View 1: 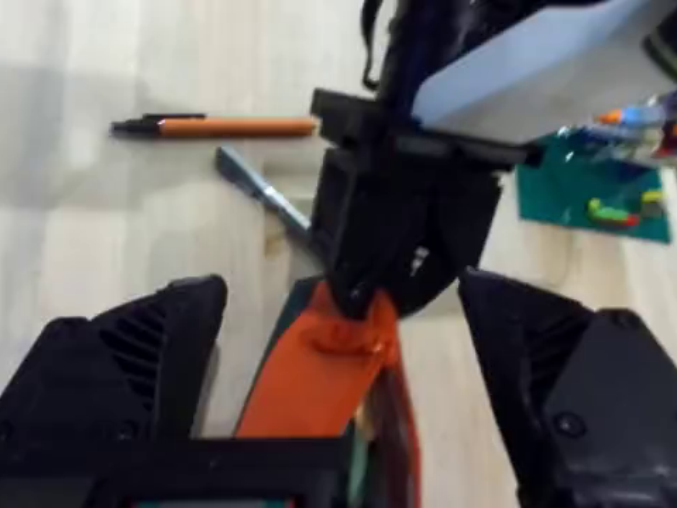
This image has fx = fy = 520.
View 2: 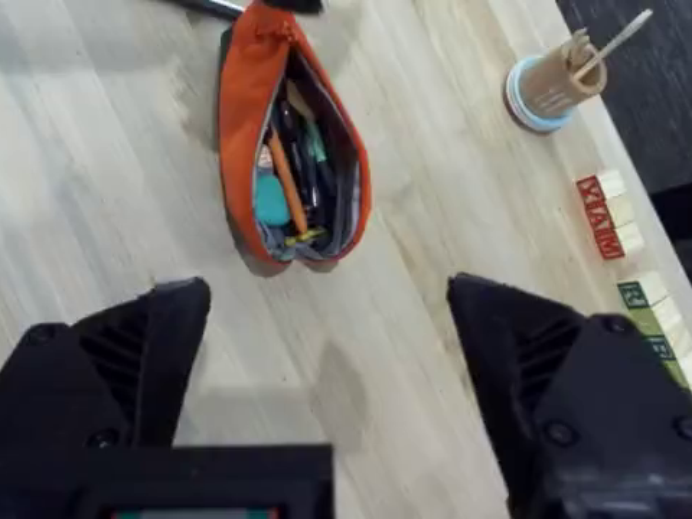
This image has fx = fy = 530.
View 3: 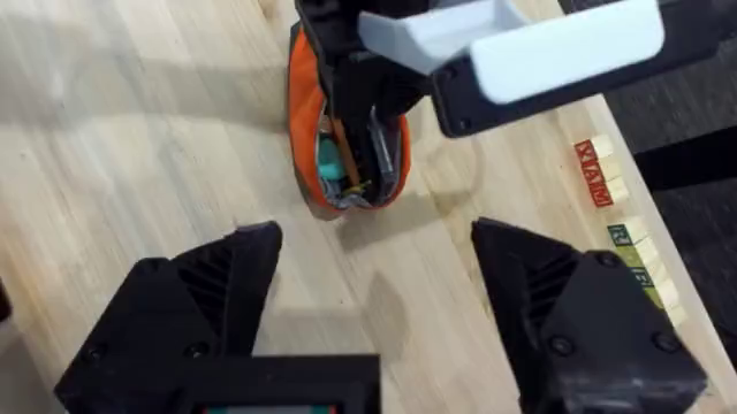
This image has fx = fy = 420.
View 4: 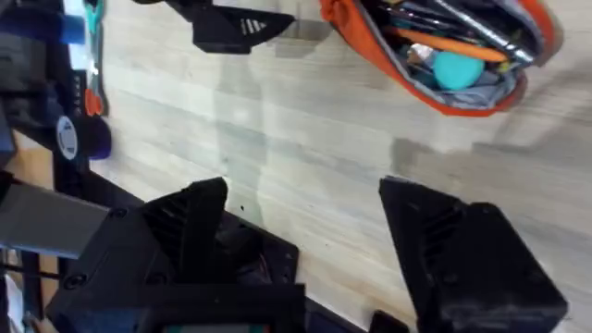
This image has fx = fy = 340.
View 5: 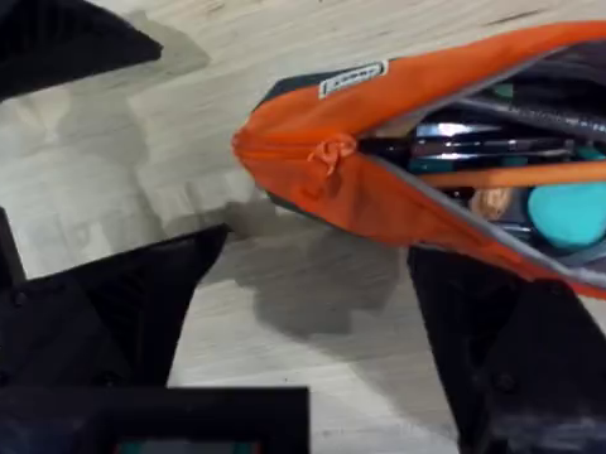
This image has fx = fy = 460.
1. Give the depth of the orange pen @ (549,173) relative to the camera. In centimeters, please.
about 21.9 cm
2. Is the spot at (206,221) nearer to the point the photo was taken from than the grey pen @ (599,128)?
no
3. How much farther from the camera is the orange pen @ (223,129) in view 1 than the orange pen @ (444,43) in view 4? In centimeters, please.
6.8 cm
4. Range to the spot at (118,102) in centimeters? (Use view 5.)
about 31.0 cm
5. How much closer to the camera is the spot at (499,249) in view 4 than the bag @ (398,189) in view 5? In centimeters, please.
7.1 cm
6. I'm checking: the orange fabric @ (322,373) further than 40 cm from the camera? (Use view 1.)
no
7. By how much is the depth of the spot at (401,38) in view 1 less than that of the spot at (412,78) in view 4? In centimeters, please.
6.1 cm
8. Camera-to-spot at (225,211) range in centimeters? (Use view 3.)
about 42.8 cm
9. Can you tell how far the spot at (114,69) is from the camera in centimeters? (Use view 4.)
about 71.5 cm
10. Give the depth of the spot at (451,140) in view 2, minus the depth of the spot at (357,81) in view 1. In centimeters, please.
10.8 cm
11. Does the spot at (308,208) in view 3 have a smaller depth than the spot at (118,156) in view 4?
yes
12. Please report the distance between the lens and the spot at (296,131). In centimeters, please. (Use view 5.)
about 19.8 cm
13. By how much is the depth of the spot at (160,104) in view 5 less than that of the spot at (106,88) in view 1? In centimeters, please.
6.2 cm
